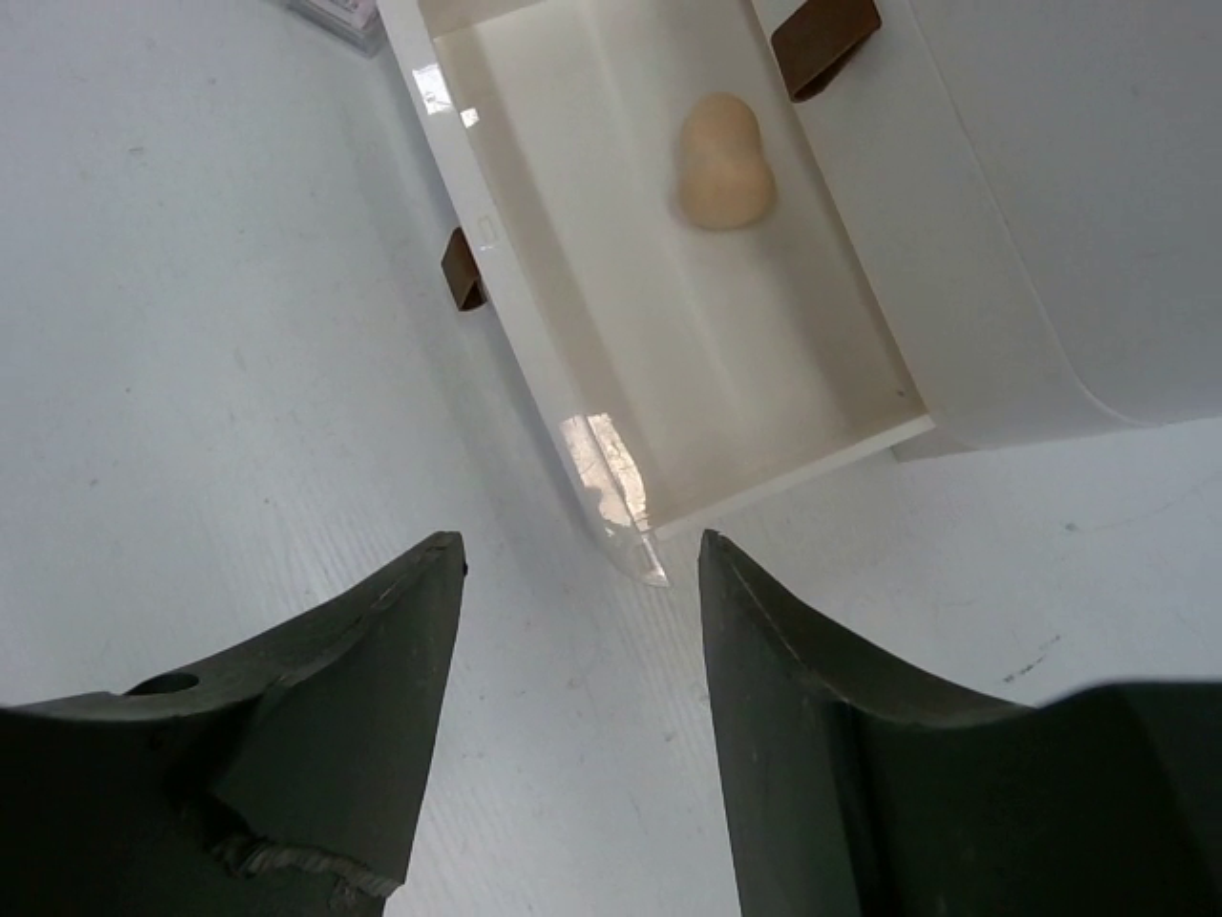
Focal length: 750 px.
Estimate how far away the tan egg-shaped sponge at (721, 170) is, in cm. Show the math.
Physical span ≈ 5.4 cm
Opposite edges: (704, 98), (736, 228)
Span in the image = √((736 - 704)² + (228 - 98)²) = 134 px
Depth = focal length · physical span / span in the image = 750 · 5.4 / 134 = 30.2 cm
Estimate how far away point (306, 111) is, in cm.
32.8
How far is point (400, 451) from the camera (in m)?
0.32
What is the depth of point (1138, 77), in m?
0.14
